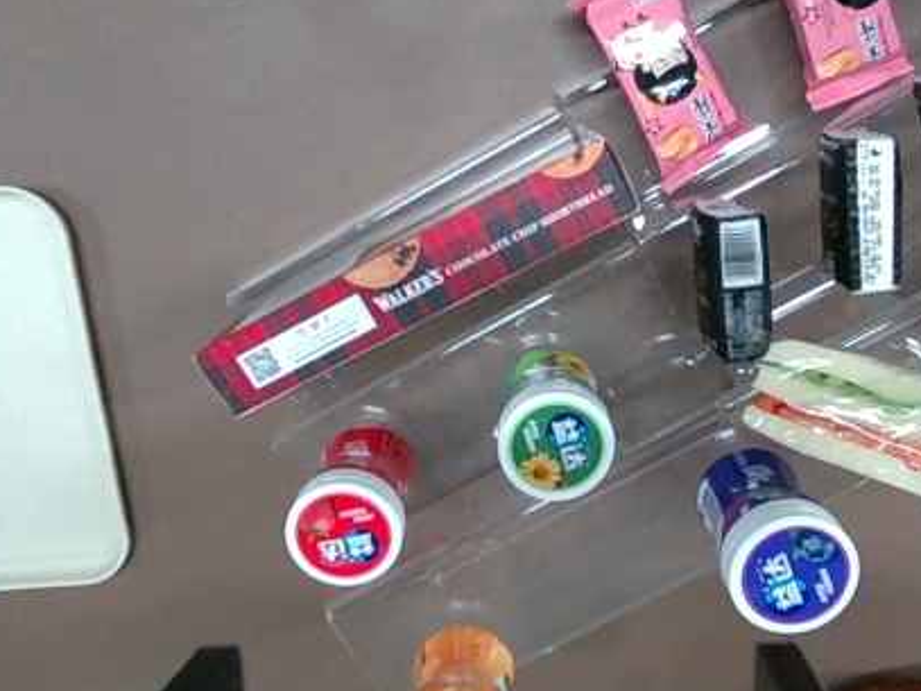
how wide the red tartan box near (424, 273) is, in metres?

0.041 m.

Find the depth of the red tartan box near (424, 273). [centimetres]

44.1 cm.

